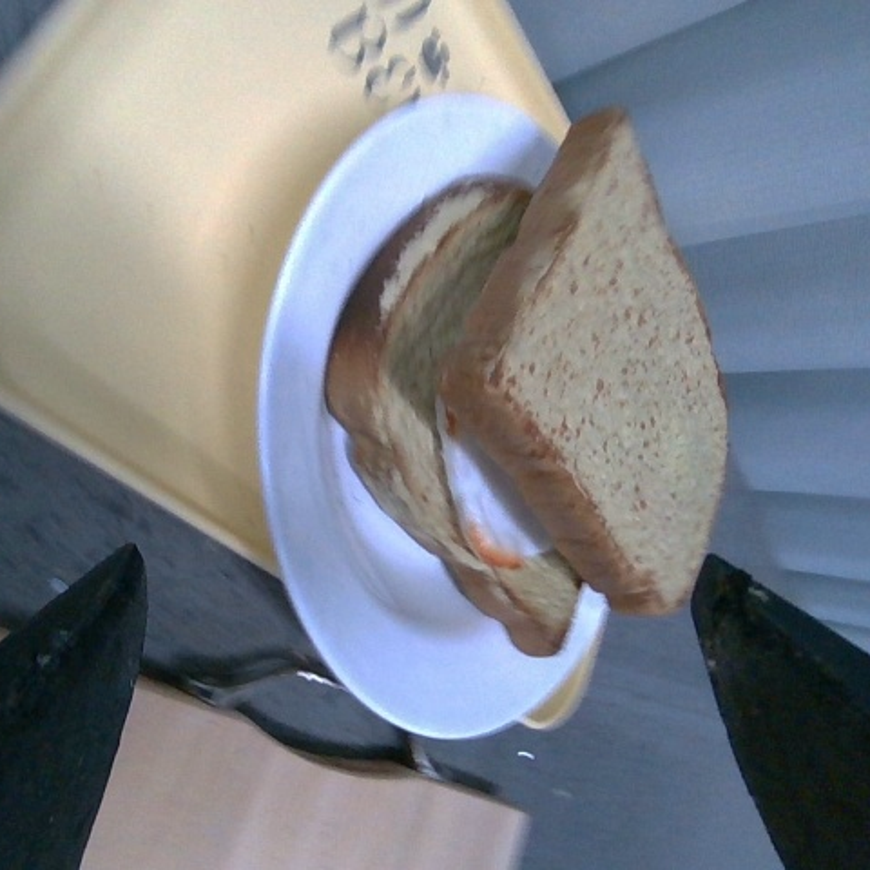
1. quick one: wrist camera frame, up or down for the fingers to point at the plate near 399,635
(1) up
(2) down
2
2. Would a 60 mm advance of the TCP along its approach vector fall short of the plate near 399,635?
(1) Yes
(2) No
1
